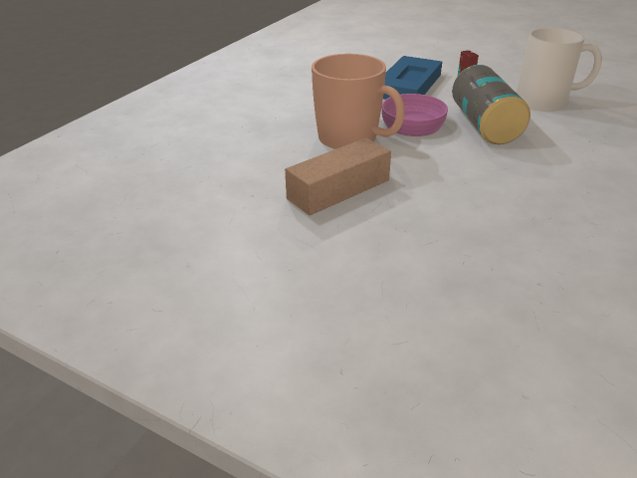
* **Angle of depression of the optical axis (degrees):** 37°
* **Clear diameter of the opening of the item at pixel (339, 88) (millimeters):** 86 mm
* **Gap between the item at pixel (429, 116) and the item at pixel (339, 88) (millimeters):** 14 mm
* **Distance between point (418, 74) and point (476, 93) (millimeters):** 178 mm
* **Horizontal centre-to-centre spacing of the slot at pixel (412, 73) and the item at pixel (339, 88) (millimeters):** 200 mm
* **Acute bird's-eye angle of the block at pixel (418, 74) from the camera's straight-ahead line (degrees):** 26°
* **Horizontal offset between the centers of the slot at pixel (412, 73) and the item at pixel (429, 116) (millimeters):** 132 mm
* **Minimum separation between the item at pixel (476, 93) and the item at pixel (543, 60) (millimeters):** 44 mm
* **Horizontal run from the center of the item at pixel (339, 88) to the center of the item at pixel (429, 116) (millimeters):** 101 mm
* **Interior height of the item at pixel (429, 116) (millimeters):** 24 mm
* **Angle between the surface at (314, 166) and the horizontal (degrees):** 0°
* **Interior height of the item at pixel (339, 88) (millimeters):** 88 mm
